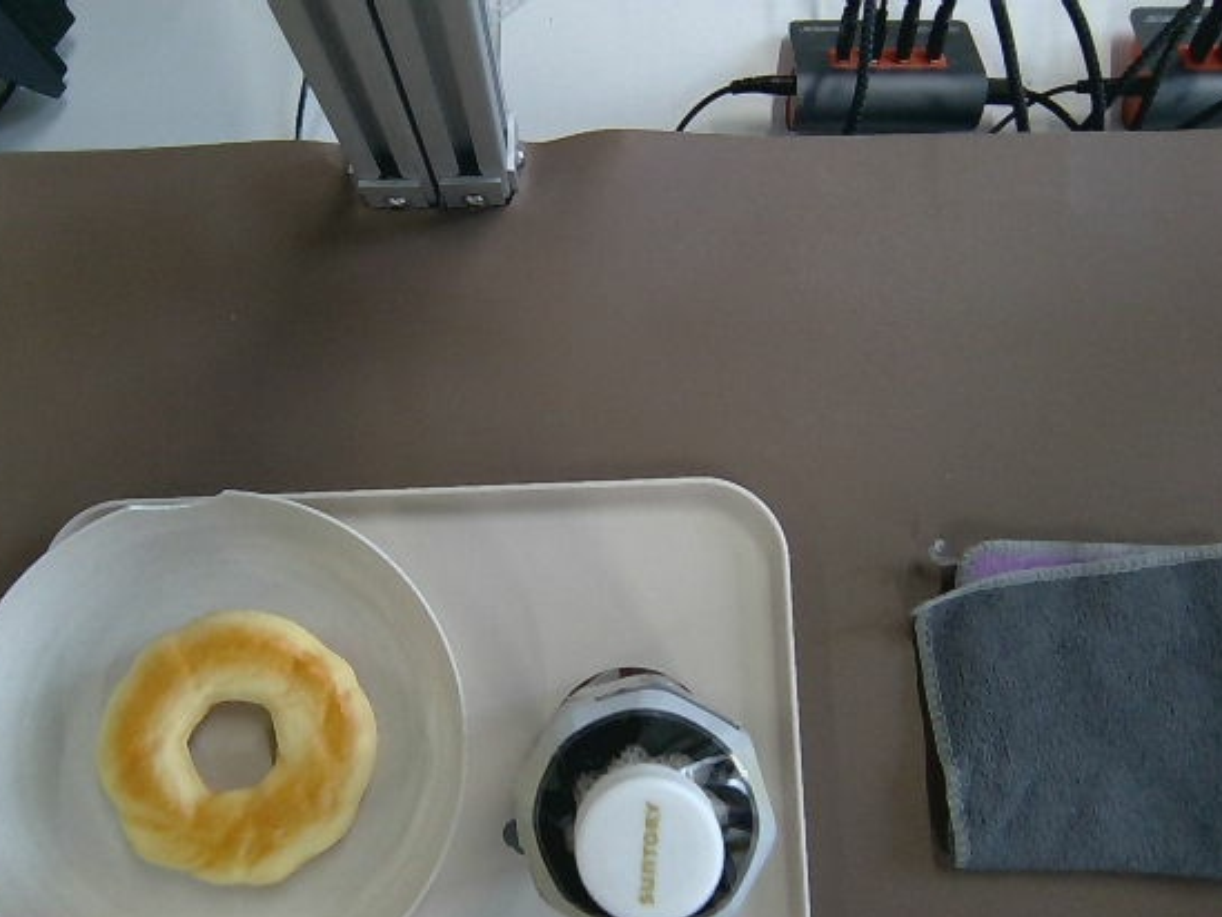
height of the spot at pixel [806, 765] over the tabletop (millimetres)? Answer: 0 mm
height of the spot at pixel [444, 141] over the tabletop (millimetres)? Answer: 56 mm
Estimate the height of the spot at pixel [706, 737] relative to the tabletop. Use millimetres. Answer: 183 mm
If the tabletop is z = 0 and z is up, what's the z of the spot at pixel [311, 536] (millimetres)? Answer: 24 mm
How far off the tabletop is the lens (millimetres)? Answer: 423 mm
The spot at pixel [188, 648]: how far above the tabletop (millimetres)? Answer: 39 mm
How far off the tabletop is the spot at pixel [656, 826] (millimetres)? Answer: 211 mm
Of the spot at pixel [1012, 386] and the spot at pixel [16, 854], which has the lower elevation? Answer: the spot at pixel [1012, 386]
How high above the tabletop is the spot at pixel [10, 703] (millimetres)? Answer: 25 mm
